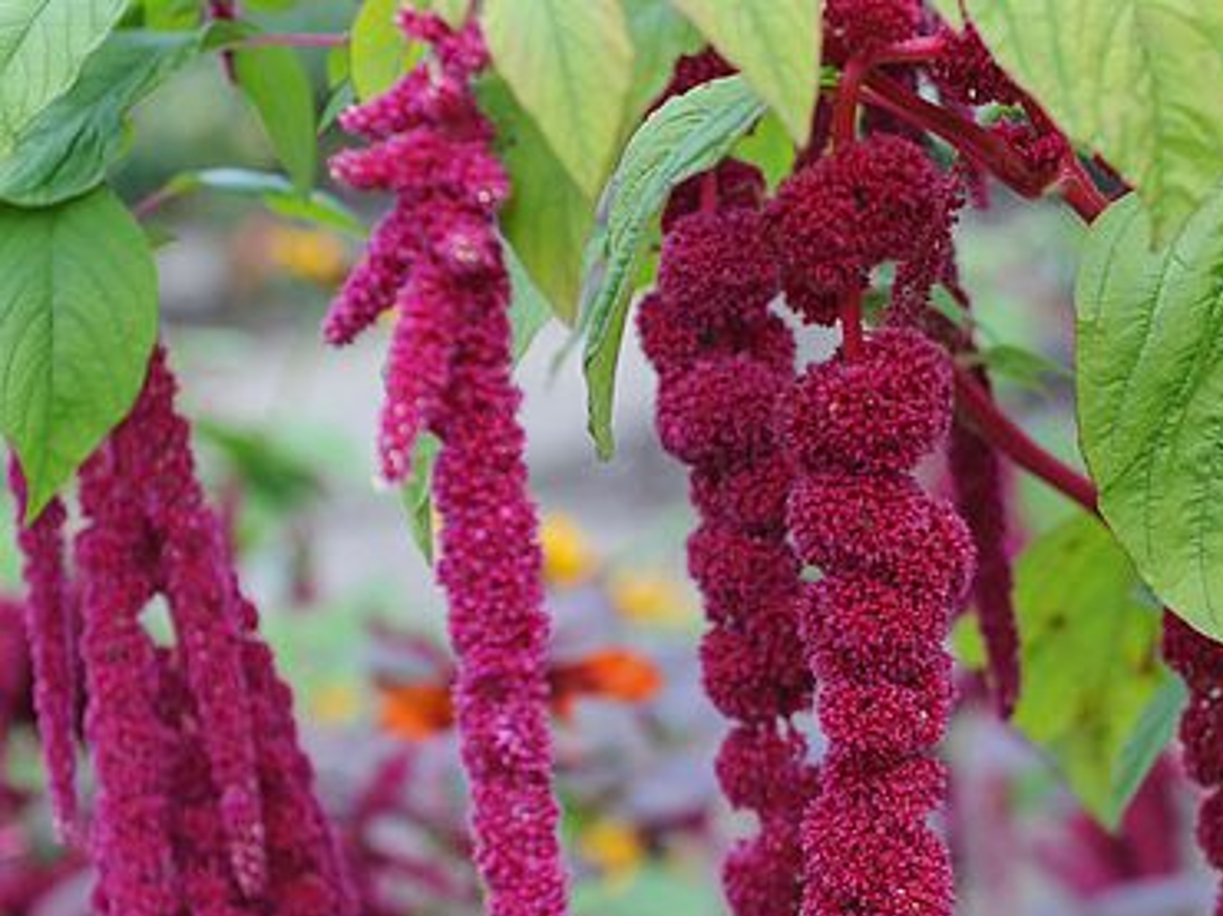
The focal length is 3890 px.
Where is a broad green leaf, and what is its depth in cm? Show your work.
Location: (639, 216)
Opposite edges: (593, 438), (712, 81)
Span in the image = sqrt((712 - 593)^2 + (438 - 81)^2) = 376 px
True span: about 10.5 cm
Distance from the camera = focal length * true span / span in the image = 3890 * 10.5 / 376 = 108.6 cm
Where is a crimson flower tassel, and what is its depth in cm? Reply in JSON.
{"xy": [742, 623], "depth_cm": 110.7}
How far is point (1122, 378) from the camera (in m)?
1.073
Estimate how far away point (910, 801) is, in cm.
103.0
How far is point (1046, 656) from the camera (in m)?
1.523
